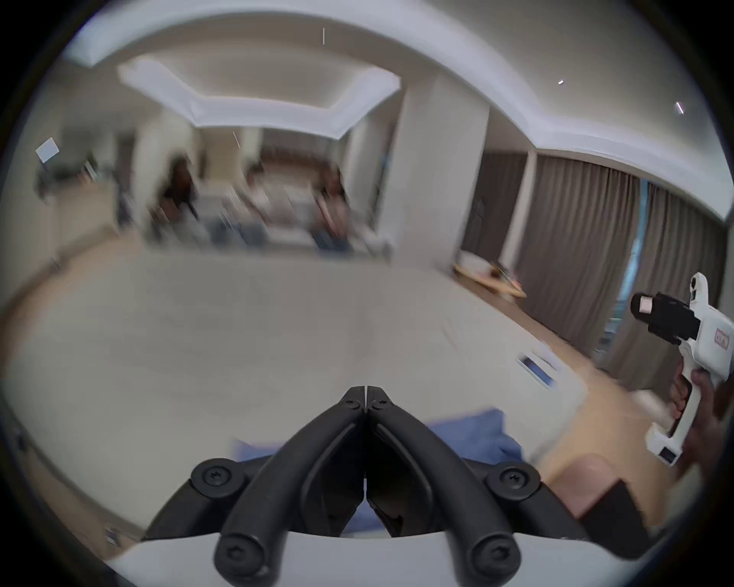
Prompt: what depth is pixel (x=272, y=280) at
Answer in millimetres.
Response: 749mm.

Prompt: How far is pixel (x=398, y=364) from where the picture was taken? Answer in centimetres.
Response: 49.7cm.

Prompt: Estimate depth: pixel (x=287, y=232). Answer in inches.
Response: 81.5in.

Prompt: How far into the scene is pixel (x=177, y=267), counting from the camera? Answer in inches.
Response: 25.7in.

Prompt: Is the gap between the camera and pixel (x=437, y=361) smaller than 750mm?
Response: Yes.

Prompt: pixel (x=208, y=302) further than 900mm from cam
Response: No.

